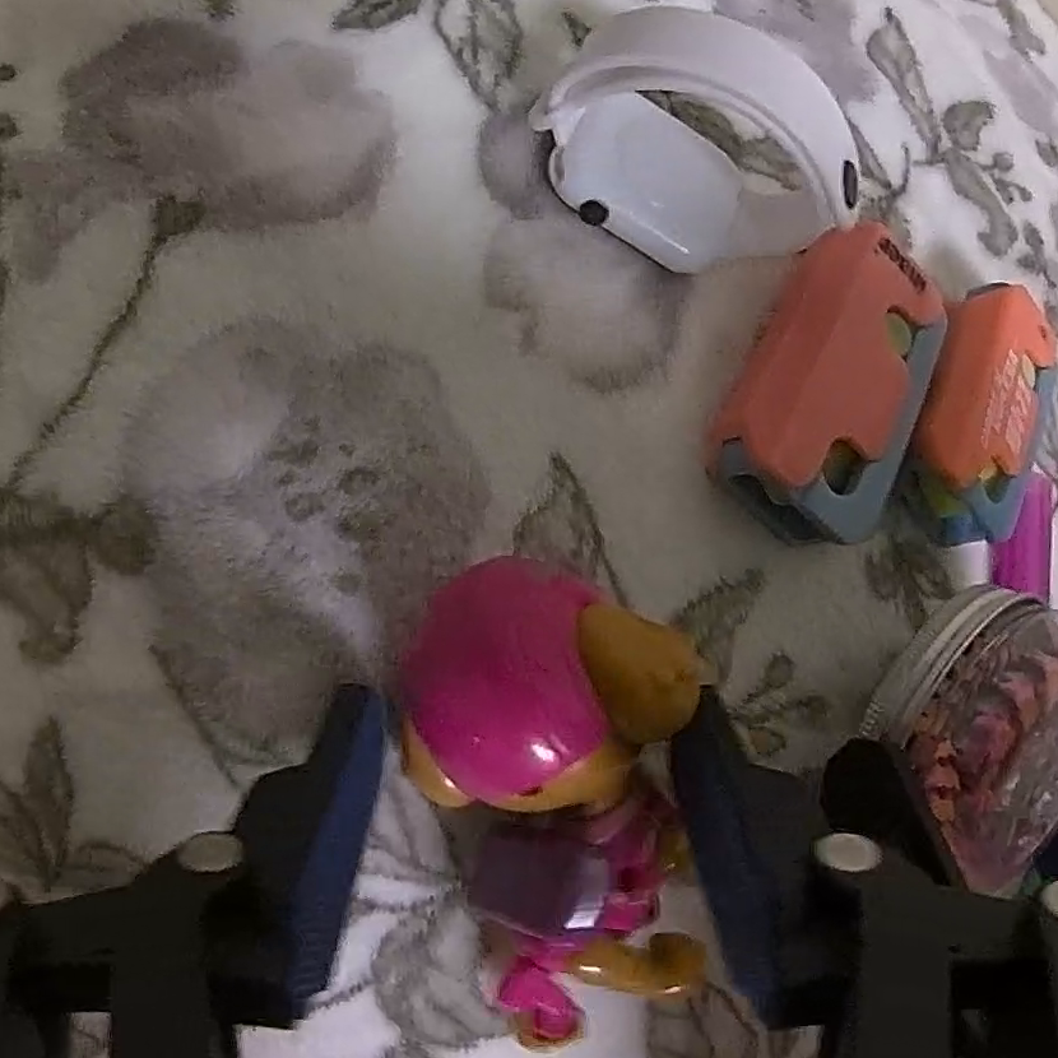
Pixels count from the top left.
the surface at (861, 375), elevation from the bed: 1.9cm
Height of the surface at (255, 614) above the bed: 0.0cm
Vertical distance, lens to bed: 12.9cm
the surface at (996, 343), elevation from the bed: 2.0cm
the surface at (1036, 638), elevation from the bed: 4.2cm
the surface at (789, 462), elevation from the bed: 1.8cm
